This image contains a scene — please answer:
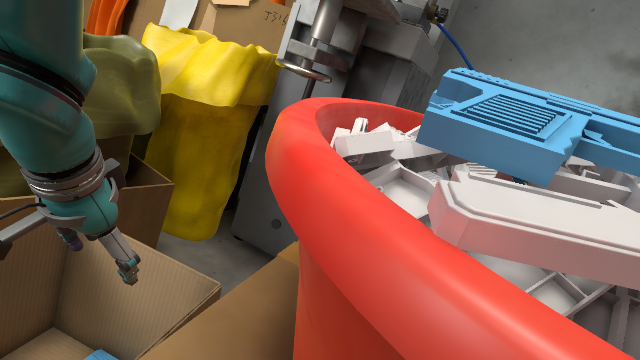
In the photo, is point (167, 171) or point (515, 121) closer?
point (515, 121)

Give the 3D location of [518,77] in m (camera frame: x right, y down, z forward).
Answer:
(0.761, -0.393, 1.504)

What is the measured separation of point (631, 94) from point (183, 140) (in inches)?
59.71

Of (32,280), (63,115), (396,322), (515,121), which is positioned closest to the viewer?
(396,322)

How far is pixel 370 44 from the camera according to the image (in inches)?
37.05

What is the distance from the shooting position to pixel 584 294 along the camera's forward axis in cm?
18.0

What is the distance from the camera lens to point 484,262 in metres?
0.202

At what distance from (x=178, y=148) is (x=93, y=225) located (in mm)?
705

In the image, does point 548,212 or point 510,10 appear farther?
point 510,10

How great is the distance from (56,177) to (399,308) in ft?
1.046

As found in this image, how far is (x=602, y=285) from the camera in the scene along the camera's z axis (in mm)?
190

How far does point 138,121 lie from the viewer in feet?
2.558

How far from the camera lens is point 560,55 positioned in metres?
1.445

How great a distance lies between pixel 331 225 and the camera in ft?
0.430

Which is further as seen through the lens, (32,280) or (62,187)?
(32,280)

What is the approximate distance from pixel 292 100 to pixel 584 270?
3.261 ft

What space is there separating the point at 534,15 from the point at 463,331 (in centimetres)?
168.7

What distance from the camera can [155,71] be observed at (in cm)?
83.3

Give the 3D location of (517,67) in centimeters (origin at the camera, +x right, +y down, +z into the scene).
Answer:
(75.5, -43.0, 150.0)

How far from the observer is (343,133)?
0.363 metres

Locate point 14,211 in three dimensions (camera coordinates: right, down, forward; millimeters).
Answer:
(-251, 26, 322)

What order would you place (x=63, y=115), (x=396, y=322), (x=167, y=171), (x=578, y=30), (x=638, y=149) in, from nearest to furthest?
(x=396, y=322), (x=638, y=149), (x=63, y=115), (x=167, y=171), (x=578, y=30)

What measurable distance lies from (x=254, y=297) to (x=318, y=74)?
49.4 cm
